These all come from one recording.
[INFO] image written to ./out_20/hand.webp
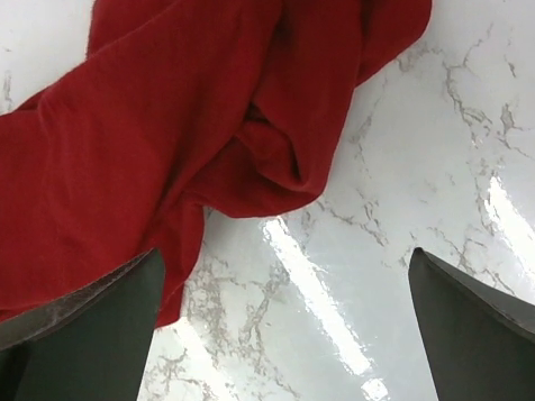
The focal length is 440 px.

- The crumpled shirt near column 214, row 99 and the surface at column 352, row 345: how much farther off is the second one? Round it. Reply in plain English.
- Around 2 inches deeper.
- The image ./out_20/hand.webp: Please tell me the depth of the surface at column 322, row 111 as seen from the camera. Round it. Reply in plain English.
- Close to 7 inches.
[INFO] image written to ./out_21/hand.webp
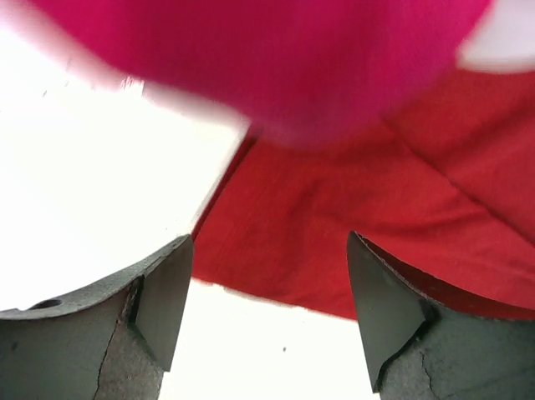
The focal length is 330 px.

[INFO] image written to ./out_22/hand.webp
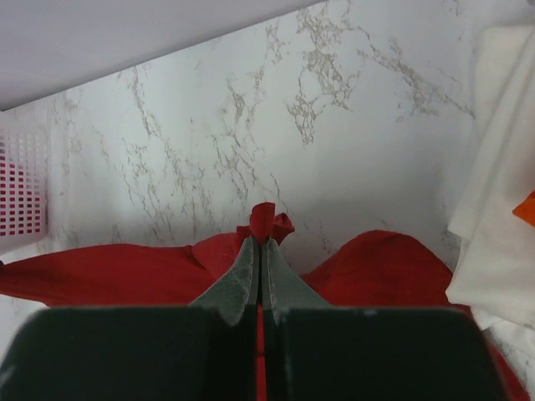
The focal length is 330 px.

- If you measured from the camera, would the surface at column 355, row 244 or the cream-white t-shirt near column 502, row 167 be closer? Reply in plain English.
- Pretty sure it's the cream-white t-shirt near column 502, row 167.
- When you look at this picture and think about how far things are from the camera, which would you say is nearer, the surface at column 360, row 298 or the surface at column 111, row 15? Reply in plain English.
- The closer one is the surface at column 360, row 298.
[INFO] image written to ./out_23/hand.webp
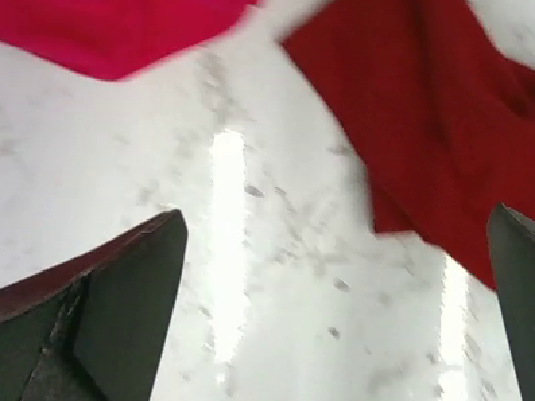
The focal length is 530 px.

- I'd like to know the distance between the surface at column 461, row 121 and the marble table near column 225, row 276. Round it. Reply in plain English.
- They're about 7 inches apart.
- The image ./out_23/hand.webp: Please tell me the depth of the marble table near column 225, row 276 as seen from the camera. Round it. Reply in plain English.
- It's about 14 inches away.
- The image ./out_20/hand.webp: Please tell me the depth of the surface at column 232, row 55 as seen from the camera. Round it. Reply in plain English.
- The camera is 7 inches from the surface at column 232, row 55.
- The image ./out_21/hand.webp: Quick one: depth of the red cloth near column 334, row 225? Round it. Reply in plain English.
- It's 9 inches away.
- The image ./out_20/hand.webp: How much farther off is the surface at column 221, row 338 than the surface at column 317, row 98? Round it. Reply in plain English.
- Approximately 3 inches.
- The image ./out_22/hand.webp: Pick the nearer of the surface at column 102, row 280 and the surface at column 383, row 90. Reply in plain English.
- the surface at column 383, row 90
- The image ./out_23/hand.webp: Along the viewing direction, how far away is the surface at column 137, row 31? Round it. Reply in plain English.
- 13 inches, roughly.
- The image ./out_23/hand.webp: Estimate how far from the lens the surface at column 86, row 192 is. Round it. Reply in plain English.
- 14 inches.
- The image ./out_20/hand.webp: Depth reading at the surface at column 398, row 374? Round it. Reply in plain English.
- It's roughly 9 inches from the lens.
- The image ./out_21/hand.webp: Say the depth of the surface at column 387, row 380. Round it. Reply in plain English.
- Its depth is about 4 inches.
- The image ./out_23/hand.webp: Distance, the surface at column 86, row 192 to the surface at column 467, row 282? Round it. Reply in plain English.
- The distance is about 10 inches.
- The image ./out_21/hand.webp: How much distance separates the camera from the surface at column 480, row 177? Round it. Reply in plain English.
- Estimated at 9 inches.
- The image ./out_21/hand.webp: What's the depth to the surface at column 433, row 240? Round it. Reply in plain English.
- Somewhere near 10 inches.
